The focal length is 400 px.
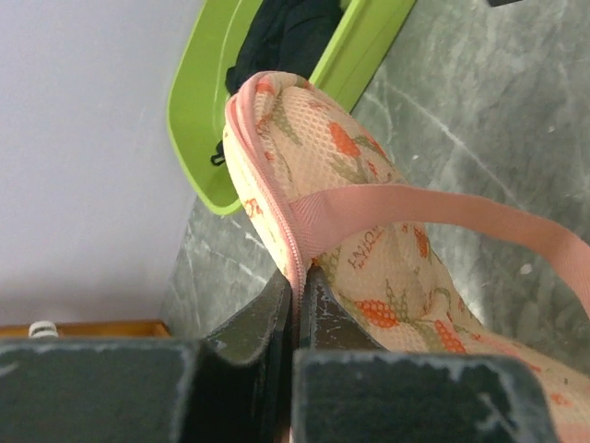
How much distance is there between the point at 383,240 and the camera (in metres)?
0.16

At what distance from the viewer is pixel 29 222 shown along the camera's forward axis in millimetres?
536

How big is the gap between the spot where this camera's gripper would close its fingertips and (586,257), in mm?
177

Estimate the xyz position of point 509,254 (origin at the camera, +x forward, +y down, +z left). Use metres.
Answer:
(0.272, 0.023, -0.153)

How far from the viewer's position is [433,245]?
31.7 cm

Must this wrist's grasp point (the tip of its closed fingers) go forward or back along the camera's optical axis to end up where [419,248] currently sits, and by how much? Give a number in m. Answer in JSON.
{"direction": "forward", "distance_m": 0.029}

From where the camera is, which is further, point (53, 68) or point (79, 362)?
point (53, 68)

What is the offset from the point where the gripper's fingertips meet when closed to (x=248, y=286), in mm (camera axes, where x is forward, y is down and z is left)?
(355, 63, 61)

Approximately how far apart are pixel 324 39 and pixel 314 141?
246 mm

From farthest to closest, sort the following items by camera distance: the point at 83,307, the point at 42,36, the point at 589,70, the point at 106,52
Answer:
1. the point at 83,307
2. the point at 106,52
3. the point at 42,36
4. the point at 589,70

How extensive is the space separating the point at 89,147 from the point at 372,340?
55.5cm

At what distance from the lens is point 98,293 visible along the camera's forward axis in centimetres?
62.4

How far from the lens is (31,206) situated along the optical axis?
52.9 centimetres

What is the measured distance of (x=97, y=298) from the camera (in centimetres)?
62.7

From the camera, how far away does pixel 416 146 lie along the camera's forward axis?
34.3 cm

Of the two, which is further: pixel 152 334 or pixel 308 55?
pixel 152 334

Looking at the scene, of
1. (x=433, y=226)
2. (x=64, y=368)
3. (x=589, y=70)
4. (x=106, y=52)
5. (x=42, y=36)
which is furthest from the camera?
(x=106, y=52)

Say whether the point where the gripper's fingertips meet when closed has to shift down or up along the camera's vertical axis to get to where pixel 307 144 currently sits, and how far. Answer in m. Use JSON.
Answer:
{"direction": "up", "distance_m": 0.049}

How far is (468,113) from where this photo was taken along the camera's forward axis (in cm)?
30.9

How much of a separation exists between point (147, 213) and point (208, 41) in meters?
0.27

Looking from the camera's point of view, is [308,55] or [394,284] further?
[308,55]

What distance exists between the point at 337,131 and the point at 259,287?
344 mm

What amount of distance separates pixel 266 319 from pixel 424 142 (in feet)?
0.95

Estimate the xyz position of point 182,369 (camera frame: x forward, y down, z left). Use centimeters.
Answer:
(3.3, 1.2, 0.9)

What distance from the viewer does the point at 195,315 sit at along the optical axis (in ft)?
1.95

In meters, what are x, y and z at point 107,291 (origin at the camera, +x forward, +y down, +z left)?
(0.630, 0.107, 0.288)

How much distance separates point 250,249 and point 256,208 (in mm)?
377
